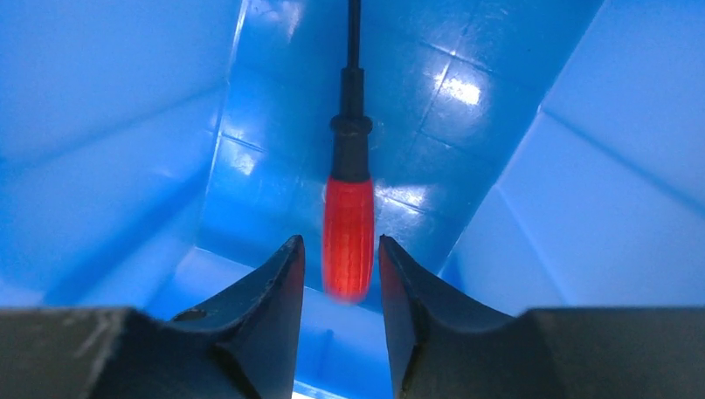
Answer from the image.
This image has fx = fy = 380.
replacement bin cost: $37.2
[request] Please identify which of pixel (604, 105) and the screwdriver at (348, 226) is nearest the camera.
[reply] Pixel (604, 105).
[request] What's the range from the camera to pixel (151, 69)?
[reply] Approximately 11.5 centimeters.
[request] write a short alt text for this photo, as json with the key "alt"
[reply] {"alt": "a screwdriver with a red and black handle lying in a blue plastic bin, below a black gripper"}
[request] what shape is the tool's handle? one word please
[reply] cylindrical
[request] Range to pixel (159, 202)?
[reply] Approximately 15.0 centimeters.
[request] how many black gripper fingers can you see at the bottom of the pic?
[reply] there are two gripper fingers.
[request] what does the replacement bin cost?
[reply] it's $37.2
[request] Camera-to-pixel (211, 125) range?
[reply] Approximately 17.1 centimeters.
